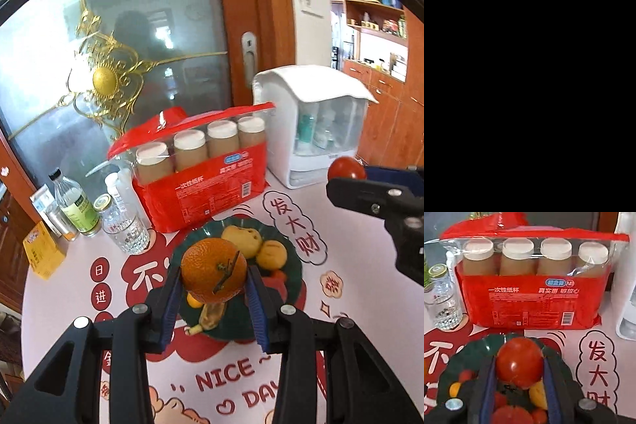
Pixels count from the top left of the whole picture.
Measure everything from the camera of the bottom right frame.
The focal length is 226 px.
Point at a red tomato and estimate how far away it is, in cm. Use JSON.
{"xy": [519, 362], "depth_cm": 10.9}
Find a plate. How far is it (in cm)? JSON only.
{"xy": [452, 365], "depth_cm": 40.2}
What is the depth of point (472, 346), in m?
0.43
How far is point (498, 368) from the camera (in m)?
0.11
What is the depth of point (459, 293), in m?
0.48
